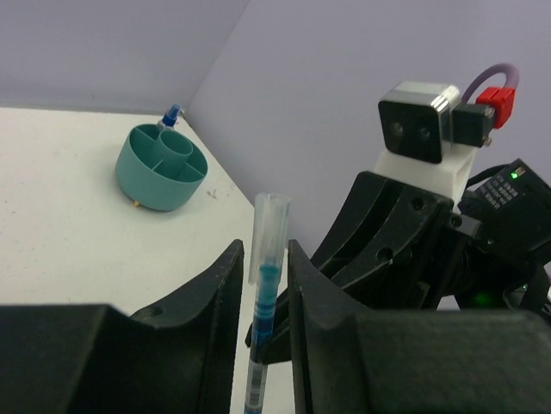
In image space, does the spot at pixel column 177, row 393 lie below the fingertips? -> yes
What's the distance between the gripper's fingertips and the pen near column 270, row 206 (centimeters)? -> 2.8 centimeters
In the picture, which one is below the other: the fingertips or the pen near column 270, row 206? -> the fingertips
